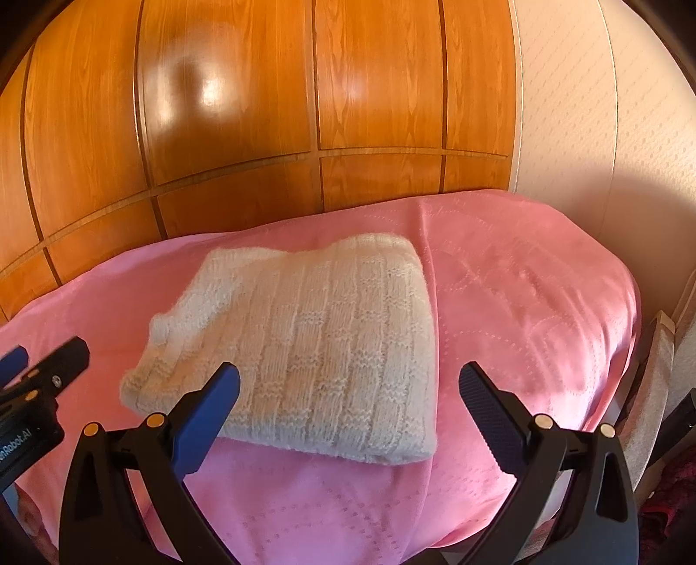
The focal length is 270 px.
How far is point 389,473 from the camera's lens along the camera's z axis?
15.8cm

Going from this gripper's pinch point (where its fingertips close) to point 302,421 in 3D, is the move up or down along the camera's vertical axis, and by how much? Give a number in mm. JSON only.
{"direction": "down", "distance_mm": 31}

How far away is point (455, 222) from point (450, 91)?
1.310 ft

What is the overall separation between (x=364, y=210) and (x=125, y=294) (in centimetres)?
51.4

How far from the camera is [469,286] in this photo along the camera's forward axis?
342mm

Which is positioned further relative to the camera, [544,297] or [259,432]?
[544,297]

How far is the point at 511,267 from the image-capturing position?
379 mm

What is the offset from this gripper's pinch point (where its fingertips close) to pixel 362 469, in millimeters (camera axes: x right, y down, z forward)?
(10, 91, 33)

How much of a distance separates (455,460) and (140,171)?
27.13 inches

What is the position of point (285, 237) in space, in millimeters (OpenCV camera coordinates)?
(-112, -100, 473)

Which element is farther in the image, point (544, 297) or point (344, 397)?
point (544, 297)

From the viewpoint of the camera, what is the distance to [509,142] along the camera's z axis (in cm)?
68.6

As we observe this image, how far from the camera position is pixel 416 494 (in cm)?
14.2

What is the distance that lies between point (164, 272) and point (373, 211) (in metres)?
0.440

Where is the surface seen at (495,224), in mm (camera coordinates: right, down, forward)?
(321, -148, 506)

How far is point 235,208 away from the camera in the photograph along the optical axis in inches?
21.20

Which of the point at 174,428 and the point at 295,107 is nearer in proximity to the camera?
the point at 174,428

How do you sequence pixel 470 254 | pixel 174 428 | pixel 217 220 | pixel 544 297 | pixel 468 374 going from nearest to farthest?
pixel 174 428 < pixel 468 374 < pixel 544 297 < pixel 470 254 < pixel 217 220

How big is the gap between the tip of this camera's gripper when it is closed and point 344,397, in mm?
20

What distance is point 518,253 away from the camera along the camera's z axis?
413 millimetres

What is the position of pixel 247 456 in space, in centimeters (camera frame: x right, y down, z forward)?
(-7.7, 12.6, 16.7)

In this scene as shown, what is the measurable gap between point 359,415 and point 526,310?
0.290m

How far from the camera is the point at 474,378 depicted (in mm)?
95

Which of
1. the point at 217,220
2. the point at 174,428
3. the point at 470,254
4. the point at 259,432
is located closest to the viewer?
the point at 174,428

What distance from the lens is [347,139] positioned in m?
0.536

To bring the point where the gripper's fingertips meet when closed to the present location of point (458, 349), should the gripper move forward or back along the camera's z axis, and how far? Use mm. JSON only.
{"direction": "forward", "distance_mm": 125}

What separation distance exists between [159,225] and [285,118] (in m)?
0.362
